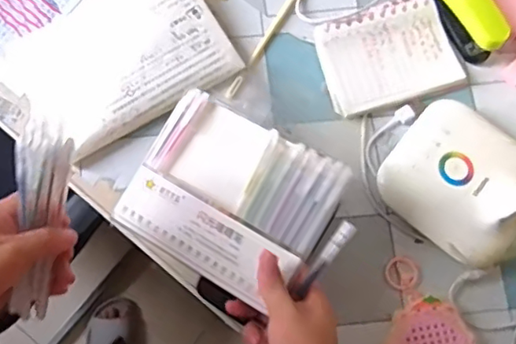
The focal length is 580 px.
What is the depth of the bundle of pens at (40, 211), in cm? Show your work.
Opposite edges: (44, 118), (37, 318)
Physical size ≈ 15.8 cm
Size in the image = √((44 - 37)² + (318 - 118)²) = 200 px
Depth = focal length · physical size / size in the image = 580 · 15.8 / 200 = 45.8 cm
